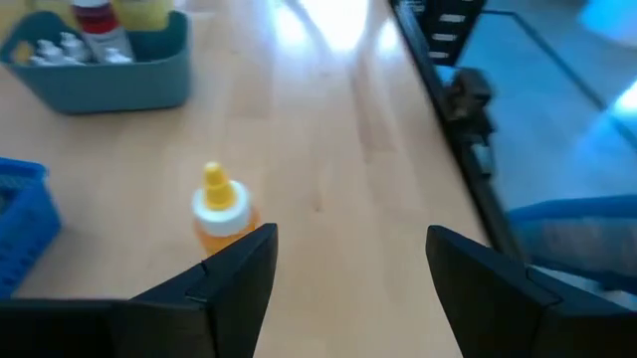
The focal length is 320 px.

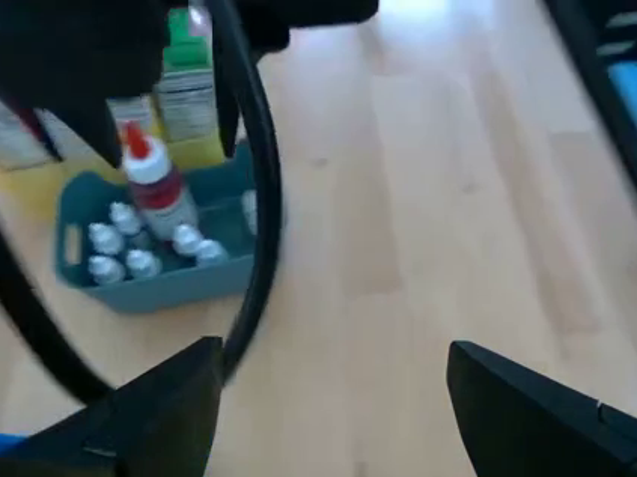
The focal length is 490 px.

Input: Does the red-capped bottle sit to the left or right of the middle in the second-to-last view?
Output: Left
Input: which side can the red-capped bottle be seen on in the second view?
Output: Left
